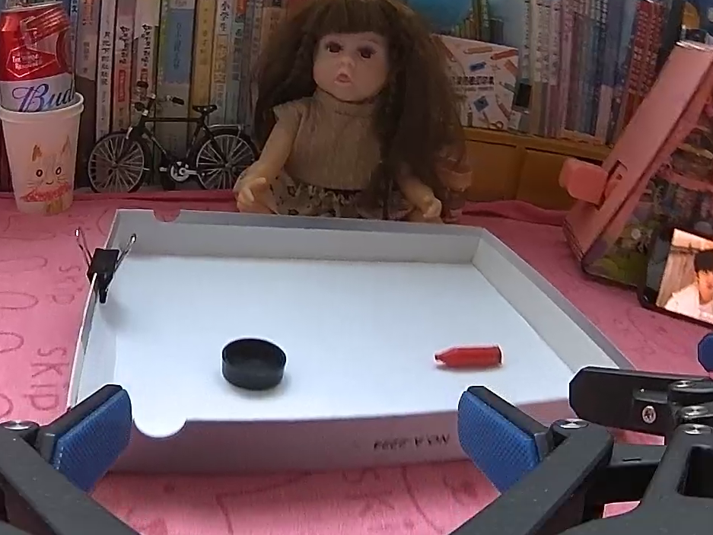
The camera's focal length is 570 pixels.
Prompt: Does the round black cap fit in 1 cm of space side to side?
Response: no

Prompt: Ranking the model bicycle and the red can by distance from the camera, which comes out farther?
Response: model bicycle

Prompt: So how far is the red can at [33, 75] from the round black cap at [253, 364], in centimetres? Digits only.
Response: 30.2

